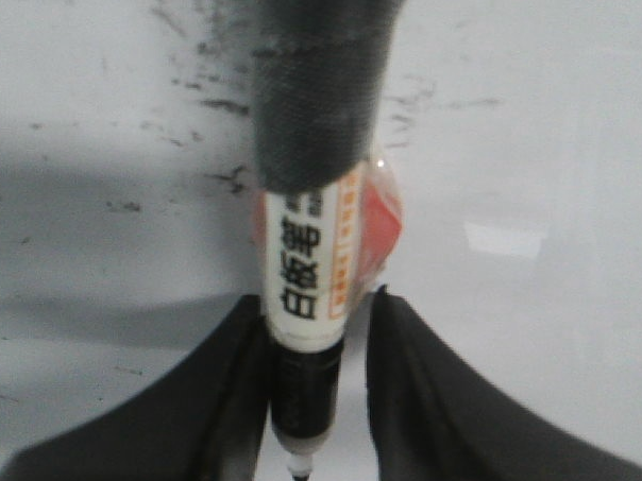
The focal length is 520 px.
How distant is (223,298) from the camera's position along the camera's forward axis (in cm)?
12.9

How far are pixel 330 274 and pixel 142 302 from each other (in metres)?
0.06

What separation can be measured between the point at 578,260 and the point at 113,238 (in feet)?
0.35

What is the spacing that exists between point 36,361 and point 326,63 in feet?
0.41

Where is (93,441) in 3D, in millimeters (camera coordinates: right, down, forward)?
(-27, 24, 64)

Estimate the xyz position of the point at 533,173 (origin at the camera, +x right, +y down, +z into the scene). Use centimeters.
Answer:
(4.3, -1.4, 10.6)

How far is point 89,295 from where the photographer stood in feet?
0.42

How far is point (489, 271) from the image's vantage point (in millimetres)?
124

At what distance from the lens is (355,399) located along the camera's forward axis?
0.16m

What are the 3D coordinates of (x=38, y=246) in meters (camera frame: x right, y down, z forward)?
(-0.063, 0.001, 0.118)

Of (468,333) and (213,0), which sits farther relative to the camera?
(468,333)

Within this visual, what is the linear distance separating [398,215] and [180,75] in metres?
0.05

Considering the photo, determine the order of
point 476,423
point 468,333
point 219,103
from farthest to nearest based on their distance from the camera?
point 468,333, point 219,103, point 476,423

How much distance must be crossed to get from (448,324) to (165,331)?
73 mm

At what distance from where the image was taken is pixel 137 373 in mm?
148

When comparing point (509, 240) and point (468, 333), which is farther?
point (468, 333)

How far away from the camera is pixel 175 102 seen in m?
0.10

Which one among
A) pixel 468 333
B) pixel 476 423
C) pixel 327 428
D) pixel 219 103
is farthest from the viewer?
pixel 468 333

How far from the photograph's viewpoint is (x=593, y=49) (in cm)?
9.0

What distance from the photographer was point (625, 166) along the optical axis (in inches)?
4.14

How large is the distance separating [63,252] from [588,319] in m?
0.13

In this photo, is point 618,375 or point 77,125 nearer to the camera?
point 77,125

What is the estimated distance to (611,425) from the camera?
0.549 ft
